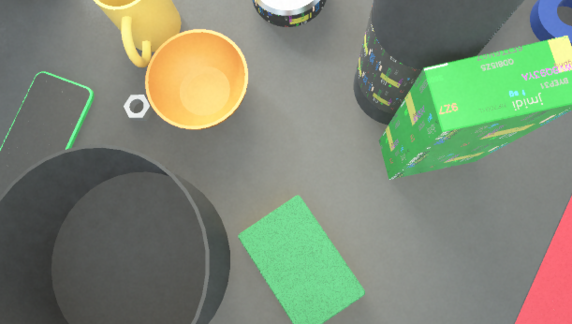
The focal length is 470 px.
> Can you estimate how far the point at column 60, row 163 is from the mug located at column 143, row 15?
~16 cm
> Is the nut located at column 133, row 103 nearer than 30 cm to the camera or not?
no
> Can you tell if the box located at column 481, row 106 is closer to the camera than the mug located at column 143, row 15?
yes
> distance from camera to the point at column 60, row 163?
~41 cm
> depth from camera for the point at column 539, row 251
~47 cm
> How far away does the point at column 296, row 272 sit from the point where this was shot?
~45 cm
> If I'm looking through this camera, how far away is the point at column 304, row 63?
~52 cm
